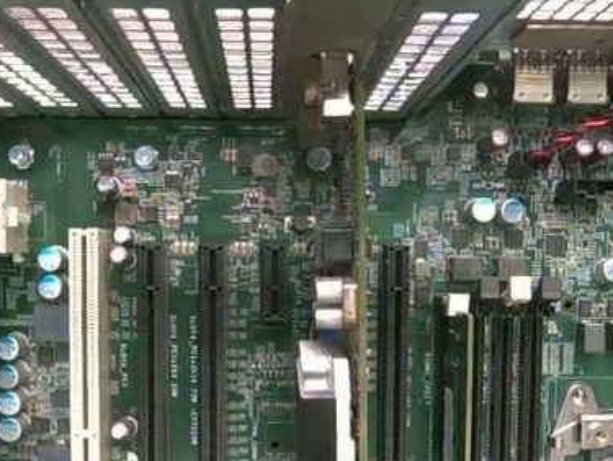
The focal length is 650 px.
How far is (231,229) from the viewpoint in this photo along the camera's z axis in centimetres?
22.3

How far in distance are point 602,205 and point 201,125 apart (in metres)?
0.14

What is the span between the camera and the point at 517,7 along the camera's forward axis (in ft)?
0.43

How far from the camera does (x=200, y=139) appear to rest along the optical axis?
22.5cm

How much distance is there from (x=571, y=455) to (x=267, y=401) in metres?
0.11

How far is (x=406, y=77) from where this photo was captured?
18.0cm

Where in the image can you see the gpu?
(326, 398)

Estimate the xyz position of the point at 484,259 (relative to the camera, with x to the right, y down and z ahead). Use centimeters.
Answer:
(6.3, 1.0, 22.8)

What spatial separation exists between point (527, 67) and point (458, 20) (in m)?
0.09

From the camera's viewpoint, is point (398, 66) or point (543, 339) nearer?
point (398, 66)

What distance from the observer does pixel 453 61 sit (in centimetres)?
16.6

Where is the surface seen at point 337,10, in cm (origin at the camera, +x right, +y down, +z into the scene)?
(0.6, -4.3, 13.2)

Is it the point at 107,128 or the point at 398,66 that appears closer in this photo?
the point at 398,66

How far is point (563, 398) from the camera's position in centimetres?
22.6

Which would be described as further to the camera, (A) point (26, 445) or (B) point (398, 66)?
(A) point (26, 445)

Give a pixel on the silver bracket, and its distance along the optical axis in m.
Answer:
(335,87), 0.173 m

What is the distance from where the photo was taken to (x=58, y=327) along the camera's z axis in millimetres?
213

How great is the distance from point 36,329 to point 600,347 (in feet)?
0.64

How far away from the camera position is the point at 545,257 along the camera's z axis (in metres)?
0.23
